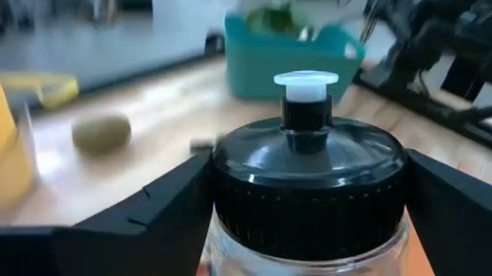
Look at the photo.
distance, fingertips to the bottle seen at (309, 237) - 3.4 centimetres
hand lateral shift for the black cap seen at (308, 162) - 0.3 centimetres to the left
